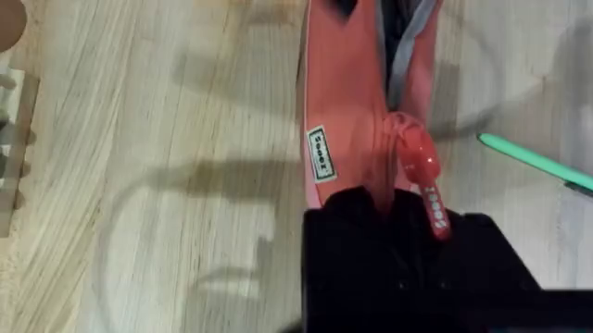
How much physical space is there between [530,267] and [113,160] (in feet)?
1.127

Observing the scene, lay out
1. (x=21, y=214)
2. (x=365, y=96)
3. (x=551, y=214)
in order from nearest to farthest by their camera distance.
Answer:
(x=365, y=96) < (x=21, y=214) < (x=551, y=214)

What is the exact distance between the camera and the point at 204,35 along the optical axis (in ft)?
0.916

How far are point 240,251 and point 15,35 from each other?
0.247 metres

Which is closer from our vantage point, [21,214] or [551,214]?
[21,214]

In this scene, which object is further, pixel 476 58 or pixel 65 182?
pixel 476 58

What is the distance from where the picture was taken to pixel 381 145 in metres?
0.177

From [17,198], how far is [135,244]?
9.7 cm

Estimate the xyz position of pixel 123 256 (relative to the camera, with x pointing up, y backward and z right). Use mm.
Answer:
(-66, -257, -130)

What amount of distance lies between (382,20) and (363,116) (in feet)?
0.167

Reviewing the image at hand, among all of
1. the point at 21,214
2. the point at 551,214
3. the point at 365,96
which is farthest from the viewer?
the point at 551,214

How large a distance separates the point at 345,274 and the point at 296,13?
0.766 ft

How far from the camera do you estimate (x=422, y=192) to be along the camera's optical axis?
0.168 m

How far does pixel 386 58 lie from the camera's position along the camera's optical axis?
0.586 feet

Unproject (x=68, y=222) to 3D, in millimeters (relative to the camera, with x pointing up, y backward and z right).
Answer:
(-40, -258, -173)

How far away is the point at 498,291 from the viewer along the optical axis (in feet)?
0.381

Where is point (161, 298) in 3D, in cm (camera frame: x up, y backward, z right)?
(-9.7, -25.6, -10.0)

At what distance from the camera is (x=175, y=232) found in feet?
0.857

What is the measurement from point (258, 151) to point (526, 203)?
0.225m

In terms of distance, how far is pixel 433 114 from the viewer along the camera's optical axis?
28.2 centimetres

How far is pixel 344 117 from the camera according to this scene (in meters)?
0.188

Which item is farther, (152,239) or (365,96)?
(152,239)

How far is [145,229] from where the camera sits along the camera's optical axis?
0.260 meters
